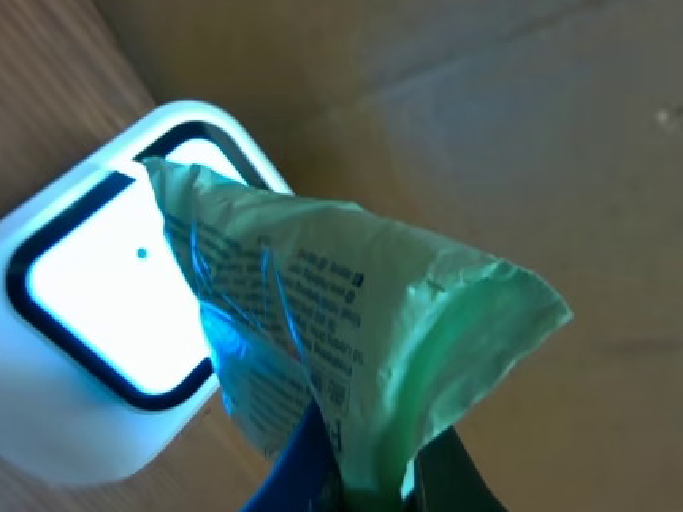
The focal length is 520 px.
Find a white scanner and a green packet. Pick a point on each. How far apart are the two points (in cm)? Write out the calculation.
White scanner: pixel (89, 322), depth: about 15.4 cm
Green packet: pixel (355, 306), depth: about 7.5 cm
Difference in the image plane: about 8.6 cm
Depth difference = 15.4 - 7.5 = 7.9 cm
Distance = sqrt(difference in the image plane^2 + depth difference^2) = sqrt(8.6^2 + 7.9^2) = 11.7 cm
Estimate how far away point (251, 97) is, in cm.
24.5
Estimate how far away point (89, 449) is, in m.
0.16
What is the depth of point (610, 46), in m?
0.17
